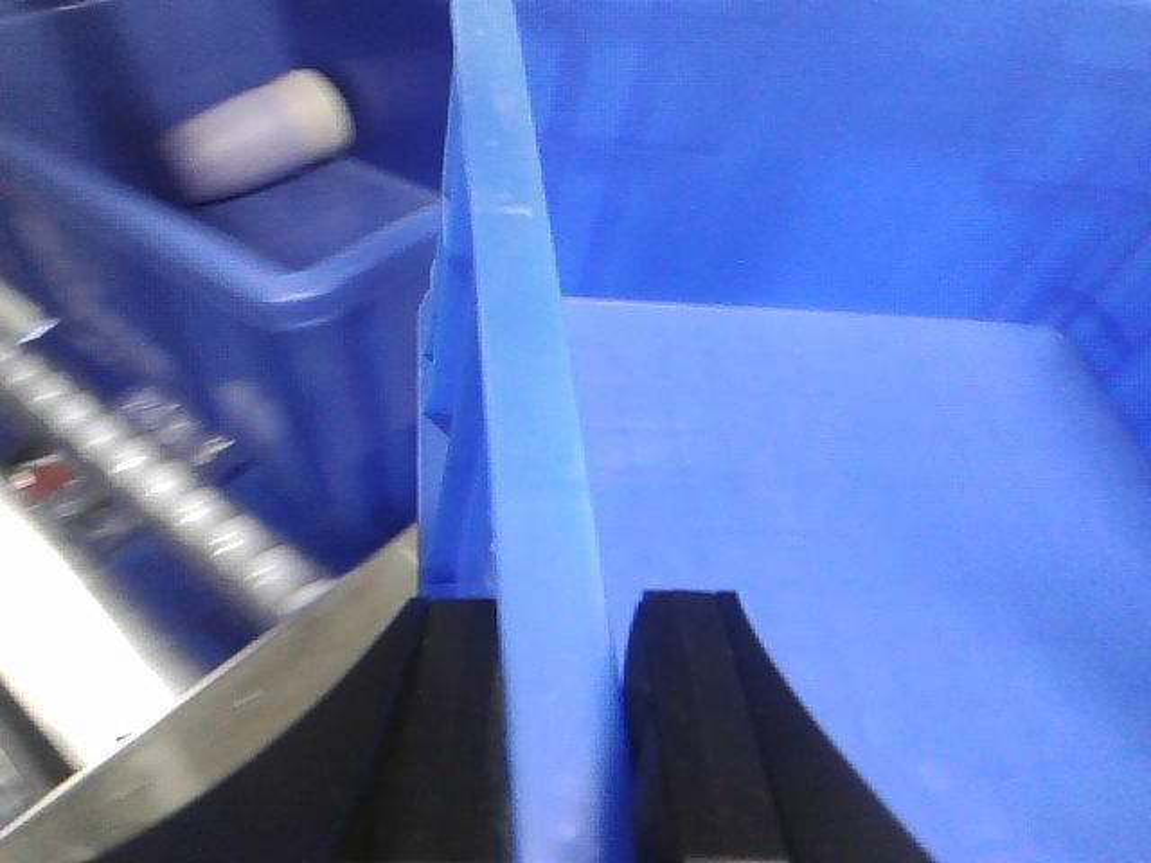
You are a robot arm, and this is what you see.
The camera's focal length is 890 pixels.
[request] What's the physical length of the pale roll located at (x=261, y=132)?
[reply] approximately 0.147 metres
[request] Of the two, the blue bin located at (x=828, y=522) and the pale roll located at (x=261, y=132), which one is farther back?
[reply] the pale roll
